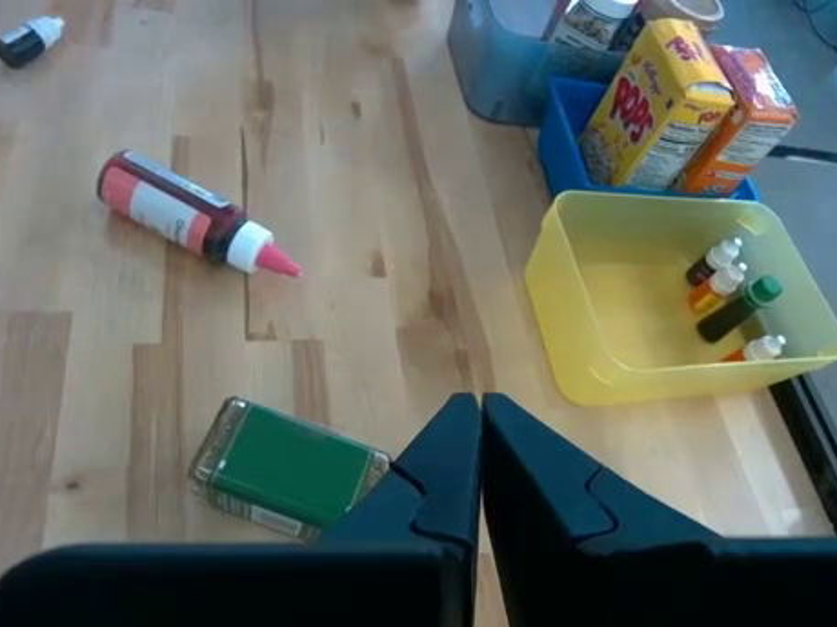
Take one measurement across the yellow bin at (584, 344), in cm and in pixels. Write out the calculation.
Real size ≈ 19.0 cm
Edge pixels: (532, 304), (812, 276)
Apparent size = √((812 - 532)² + (304 - 276)²) = 281 px
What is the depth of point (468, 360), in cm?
36.6
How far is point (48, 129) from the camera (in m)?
0.36
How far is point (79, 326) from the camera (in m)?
0.31
